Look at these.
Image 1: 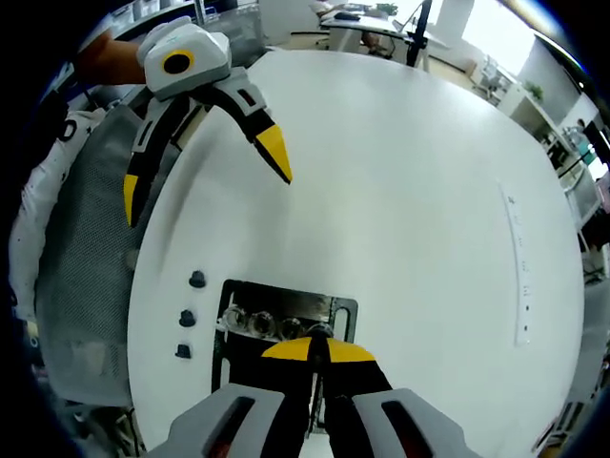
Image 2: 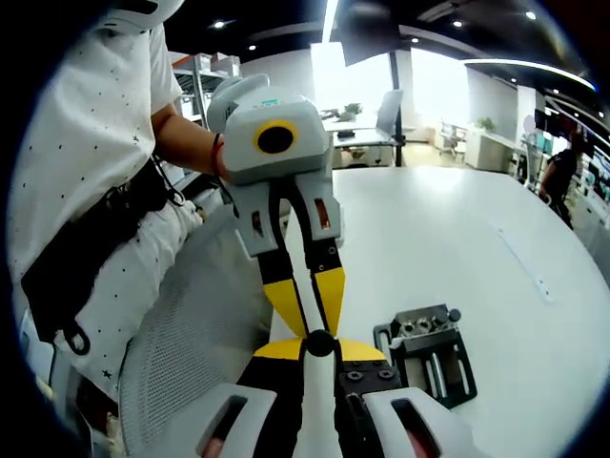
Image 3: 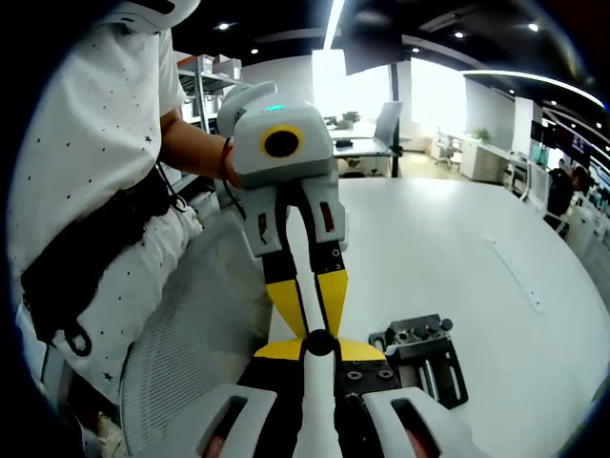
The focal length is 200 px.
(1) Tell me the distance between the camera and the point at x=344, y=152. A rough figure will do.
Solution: ~83 centimetres
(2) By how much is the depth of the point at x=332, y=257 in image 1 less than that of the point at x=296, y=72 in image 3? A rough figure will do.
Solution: 282 centimetres
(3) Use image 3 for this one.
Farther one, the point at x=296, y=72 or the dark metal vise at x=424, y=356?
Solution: the point at x=296, y=72
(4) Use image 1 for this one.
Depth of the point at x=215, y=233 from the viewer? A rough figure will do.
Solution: ~22 centimetres
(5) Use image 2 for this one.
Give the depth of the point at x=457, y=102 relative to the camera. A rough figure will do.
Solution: ~274 centimetres
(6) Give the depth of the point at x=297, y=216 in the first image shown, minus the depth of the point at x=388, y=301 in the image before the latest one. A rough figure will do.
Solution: -9 centimetres
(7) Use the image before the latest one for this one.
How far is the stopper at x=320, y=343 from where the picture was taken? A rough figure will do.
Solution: ~12 centimetres
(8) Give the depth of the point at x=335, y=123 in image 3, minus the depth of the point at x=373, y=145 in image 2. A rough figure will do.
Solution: 224 centimetres
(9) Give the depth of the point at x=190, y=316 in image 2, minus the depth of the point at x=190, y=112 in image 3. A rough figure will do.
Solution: -117 centimetres
